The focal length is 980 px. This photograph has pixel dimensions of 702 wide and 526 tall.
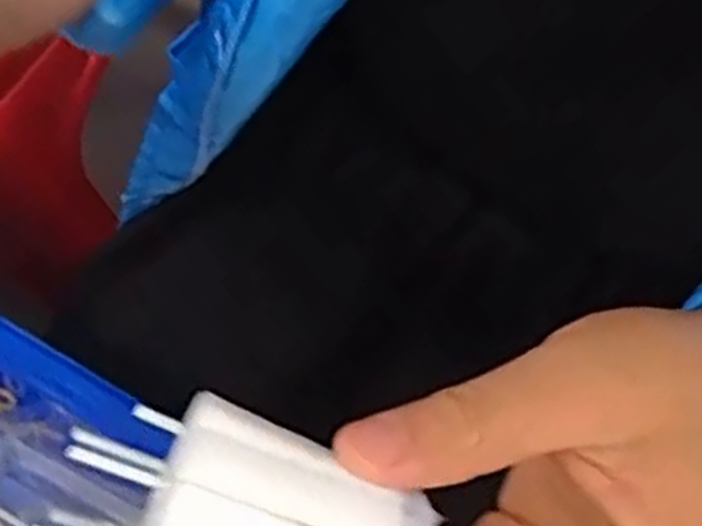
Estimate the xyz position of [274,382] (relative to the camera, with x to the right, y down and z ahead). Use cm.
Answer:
(-2.9, 4.6, 37.6)

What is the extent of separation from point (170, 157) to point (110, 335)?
98mm

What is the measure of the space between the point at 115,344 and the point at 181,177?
0.086 m

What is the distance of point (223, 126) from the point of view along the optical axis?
369 mm

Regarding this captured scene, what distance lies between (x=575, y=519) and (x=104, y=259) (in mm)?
313

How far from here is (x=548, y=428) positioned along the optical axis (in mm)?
200

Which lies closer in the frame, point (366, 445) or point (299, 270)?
point (366, 445)

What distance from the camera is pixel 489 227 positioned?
14.36 inches

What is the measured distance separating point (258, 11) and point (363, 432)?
15.5 cm

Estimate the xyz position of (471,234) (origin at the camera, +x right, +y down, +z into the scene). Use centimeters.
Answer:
(4.5, -1.1, 36.7)

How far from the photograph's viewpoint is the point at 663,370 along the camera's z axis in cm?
21.0

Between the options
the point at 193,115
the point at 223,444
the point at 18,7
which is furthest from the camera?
the point at 193,115

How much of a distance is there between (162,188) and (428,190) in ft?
0.418

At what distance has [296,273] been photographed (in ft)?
1.298

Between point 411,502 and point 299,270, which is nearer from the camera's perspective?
point 411,502

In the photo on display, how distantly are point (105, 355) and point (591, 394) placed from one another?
303mm

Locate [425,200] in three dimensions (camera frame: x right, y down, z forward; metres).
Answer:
(0.029, -0.024, 0.382)

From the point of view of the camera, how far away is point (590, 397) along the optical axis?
0.664 ft

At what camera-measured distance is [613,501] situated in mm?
199

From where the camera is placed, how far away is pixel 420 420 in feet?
0.661

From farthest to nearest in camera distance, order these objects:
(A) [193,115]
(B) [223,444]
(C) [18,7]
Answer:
(A) [193,115] → (C) [18,7] → (B) [223,444]

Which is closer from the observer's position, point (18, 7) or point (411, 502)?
point (411, 502)

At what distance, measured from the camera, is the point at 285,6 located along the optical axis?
0.292 meters
